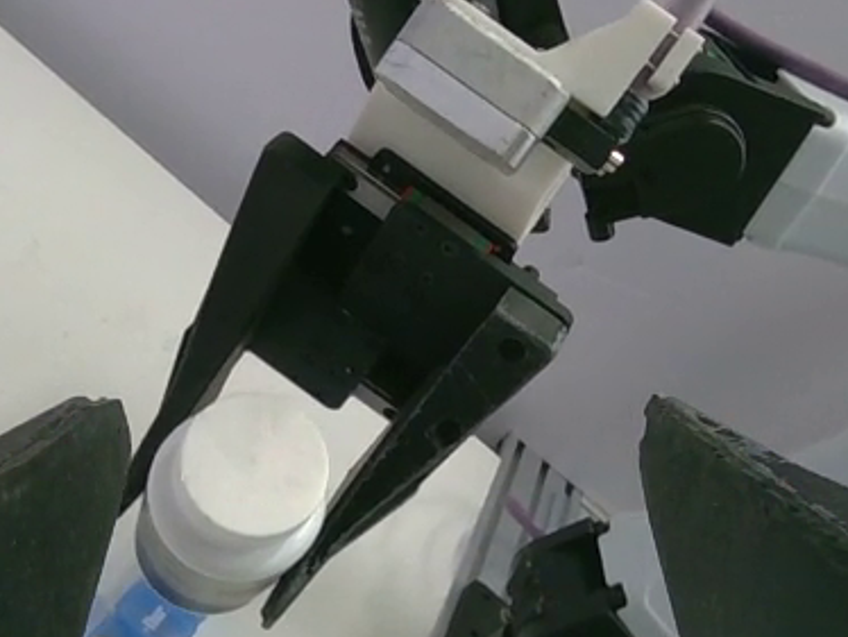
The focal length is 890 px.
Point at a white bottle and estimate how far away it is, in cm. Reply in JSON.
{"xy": [232, 508], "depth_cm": 22.0}
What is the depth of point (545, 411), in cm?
81.2
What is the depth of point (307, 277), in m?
0.286
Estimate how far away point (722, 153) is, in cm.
30.6
